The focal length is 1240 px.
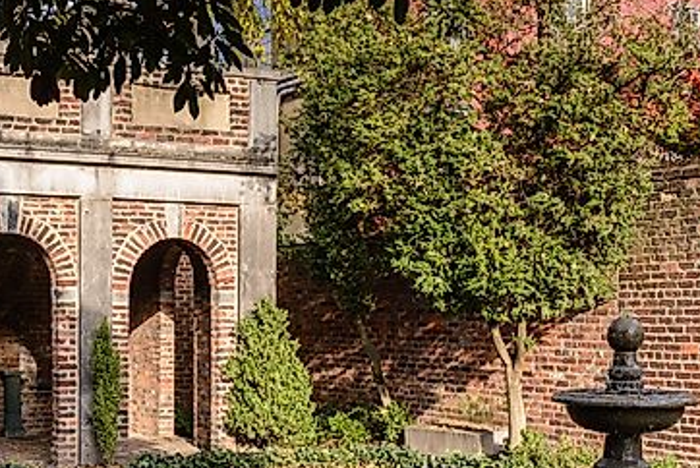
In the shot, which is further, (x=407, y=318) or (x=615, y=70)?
(x=407, y=318)

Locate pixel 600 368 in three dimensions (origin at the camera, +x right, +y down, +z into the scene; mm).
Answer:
(2952, 1598, 14762)

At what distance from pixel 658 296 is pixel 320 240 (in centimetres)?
425

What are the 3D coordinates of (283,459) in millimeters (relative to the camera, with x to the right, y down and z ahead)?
(-801, 2700, 14671)

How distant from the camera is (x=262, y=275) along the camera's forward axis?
16.1 meters

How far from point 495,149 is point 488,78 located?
2.67 ft

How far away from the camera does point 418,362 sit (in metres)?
17.0

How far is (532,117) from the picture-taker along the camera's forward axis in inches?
548

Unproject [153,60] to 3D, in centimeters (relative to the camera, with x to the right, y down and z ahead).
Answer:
(-94, -82, 591)

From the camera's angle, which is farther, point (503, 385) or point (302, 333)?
point (302, 333)

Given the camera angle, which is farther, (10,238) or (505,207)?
(10,238)

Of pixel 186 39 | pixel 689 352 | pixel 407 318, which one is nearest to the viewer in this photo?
pixel 186 39

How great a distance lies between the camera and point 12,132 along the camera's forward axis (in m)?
14.6

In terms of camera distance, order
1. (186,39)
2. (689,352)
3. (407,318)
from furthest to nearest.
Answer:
(407,318)
(689,352)
(186,39)

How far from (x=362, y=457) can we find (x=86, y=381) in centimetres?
350

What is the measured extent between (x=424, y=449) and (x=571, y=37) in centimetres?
570

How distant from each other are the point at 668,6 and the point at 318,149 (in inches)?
283

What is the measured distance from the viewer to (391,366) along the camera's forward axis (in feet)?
57.4

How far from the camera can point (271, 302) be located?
1596cm

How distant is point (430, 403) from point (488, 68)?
5.00m

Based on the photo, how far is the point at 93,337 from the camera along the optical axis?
14.9 meters

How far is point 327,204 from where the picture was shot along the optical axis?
15.6 metres

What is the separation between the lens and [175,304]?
18611mm
